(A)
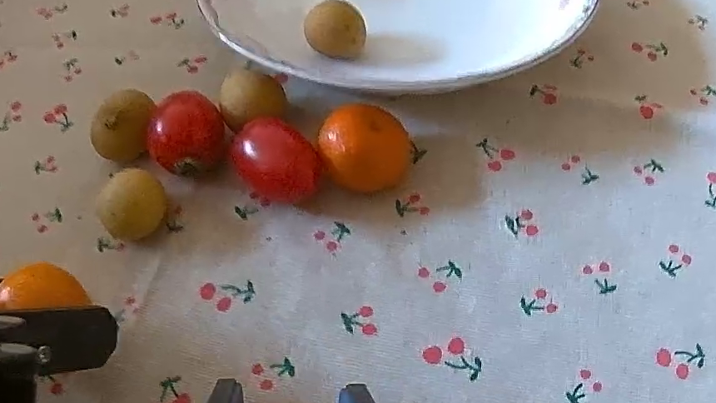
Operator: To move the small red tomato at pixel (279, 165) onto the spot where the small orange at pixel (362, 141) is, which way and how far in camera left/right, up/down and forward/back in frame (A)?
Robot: Right: 28 mm, then up: 8 mm, then back: 3 mm.
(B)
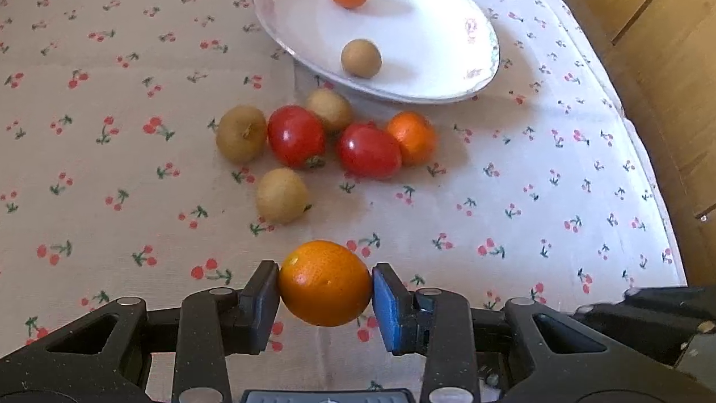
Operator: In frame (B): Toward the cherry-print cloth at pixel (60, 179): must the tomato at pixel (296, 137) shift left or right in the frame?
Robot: Left.
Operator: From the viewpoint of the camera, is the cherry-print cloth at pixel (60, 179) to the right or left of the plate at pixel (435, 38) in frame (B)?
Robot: Left.
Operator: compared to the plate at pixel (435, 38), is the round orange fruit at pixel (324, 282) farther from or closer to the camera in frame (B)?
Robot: Closer.
